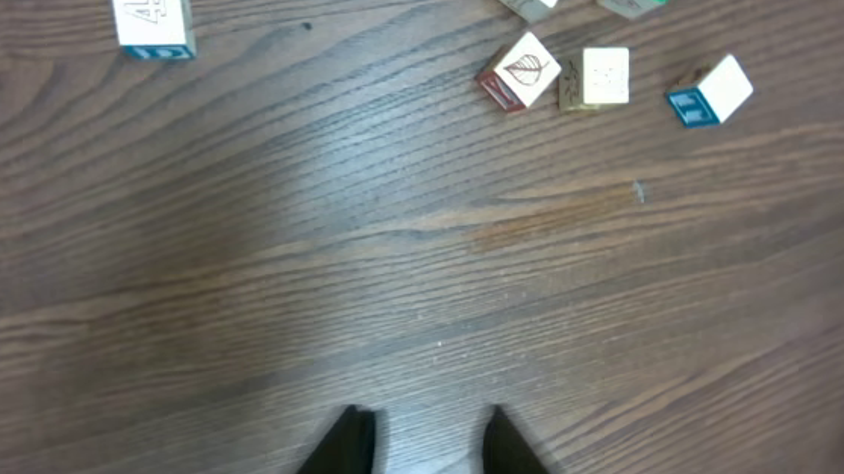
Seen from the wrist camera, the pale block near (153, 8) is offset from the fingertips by 12.1 cm to the left.
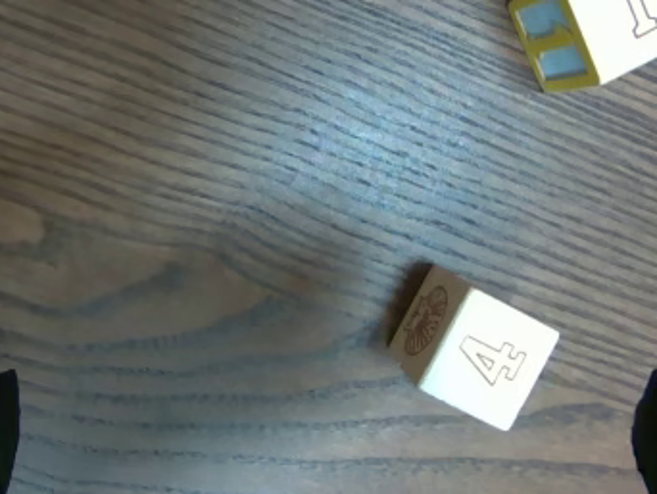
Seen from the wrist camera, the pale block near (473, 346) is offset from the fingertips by 4.5 cm to the right.
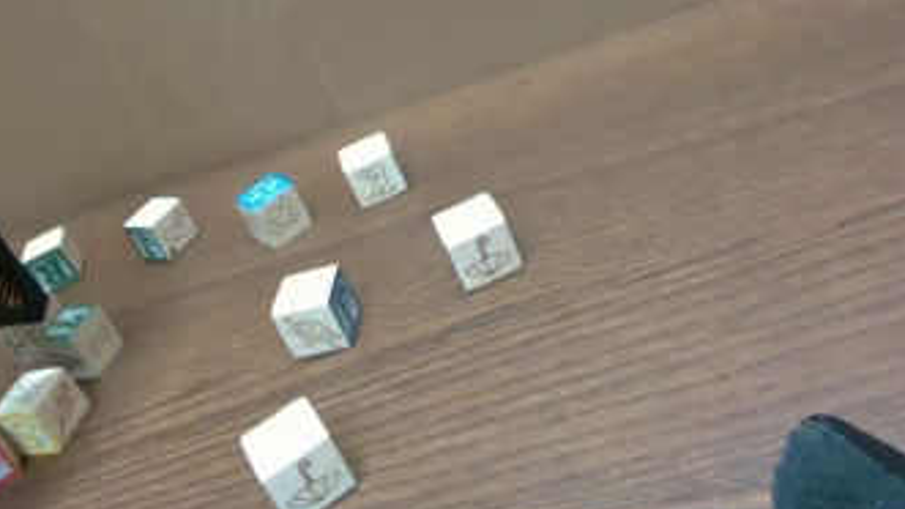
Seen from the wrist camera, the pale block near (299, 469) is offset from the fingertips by 2.2 cm to the left.
